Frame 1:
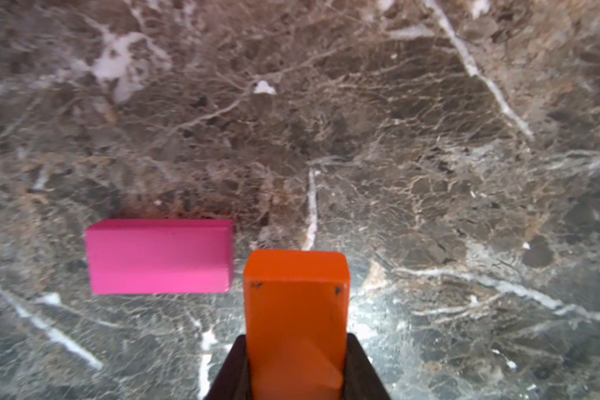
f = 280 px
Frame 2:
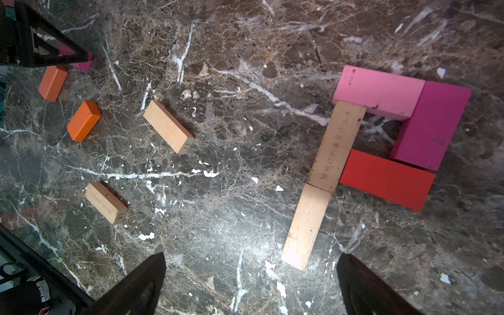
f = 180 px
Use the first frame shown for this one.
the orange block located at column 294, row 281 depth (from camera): 74 millimetres
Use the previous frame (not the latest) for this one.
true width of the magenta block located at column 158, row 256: 31 millimetres
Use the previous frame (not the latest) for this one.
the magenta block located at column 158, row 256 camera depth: 119 millimetres
